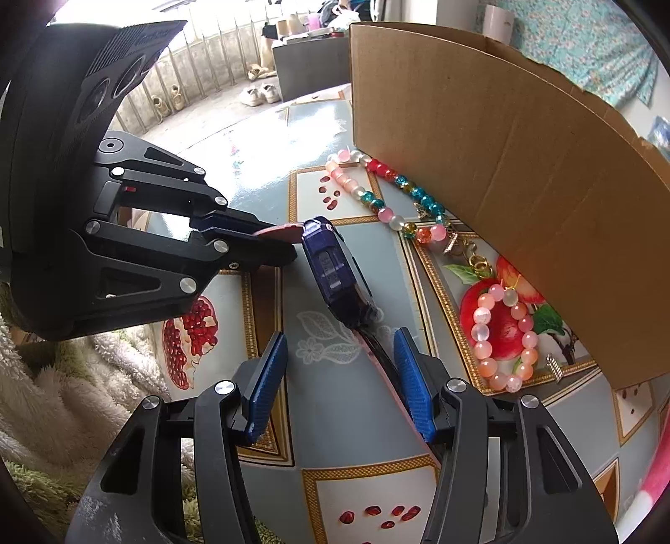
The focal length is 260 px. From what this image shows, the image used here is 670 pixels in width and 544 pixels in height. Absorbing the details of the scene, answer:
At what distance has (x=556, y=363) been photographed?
0.126 meters

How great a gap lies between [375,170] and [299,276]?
119mm

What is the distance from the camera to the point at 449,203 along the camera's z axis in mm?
185

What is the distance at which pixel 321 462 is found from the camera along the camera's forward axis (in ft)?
0.374

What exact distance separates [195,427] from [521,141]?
0.180 meters

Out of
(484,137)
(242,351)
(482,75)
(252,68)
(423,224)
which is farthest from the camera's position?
(252,68)

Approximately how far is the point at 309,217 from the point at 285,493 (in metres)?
0.194

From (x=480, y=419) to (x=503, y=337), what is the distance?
102mm

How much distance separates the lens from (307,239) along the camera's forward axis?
13.0 centimetres

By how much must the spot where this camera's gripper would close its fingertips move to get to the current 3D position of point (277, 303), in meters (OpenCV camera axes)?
(-0.044, -0.019, 0.035)

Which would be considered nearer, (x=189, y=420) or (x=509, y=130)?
(x=189, y=420)

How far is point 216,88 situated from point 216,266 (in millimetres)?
2576

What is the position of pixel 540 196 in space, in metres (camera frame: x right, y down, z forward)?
(0.109, -0.044, 0.106)

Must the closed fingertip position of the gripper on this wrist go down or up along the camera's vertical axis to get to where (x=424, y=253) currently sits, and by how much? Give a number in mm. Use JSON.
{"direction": "up", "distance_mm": 52}

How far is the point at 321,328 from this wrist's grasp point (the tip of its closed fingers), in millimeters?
29

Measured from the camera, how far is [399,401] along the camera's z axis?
0.423ft

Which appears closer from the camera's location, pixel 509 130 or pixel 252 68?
pixel 509 130

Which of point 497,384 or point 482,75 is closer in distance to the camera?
point 482,75

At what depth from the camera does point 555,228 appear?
0.355 feet

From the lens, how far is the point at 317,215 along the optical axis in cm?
19.8

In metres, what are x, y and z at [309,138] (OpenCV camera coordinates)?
(-0.037, -0.150, 0.253)

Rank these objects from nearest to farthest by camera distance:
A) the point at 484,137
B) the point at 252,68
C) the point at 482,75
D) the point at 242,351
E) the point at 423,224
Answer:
the point at 482,75, the point at 484,137, the point at 242,351, the point at 423,224, the point at 252,68

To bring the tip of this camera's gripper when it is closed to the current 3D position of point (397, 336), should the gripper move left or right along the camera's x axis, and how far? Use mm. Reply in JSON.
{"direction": "right", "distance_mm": 25}

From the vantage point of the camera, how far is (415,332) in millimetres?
149

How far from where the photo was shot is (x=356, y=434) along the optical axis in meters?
0.122

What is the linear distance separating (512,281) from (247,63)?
2648 millimetres

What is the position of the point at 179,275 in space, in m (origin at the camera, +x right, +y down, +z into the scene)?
(-0.066, 0.000, 0.090)
